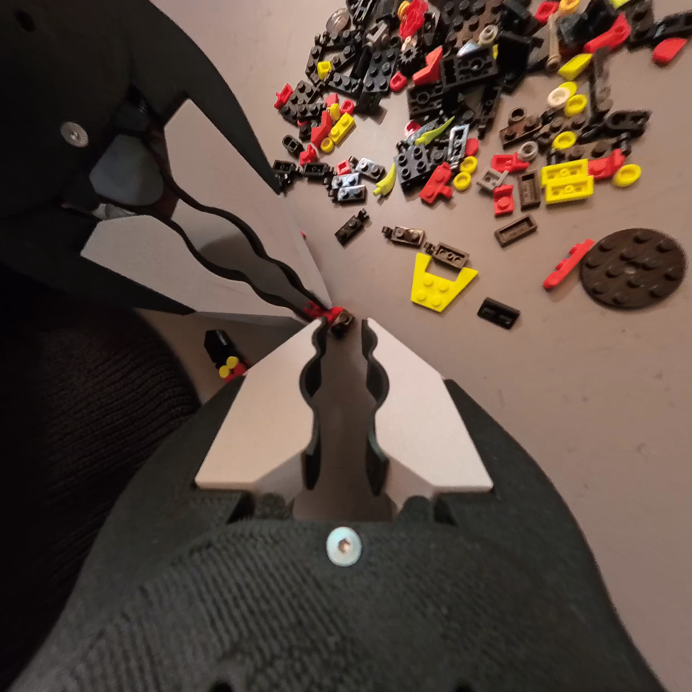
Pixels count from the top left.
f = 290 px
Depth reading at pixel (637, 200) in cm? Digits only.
12.0

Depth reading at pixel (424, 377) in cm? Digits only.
9.4

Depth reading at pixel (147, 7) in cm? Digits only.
8.4

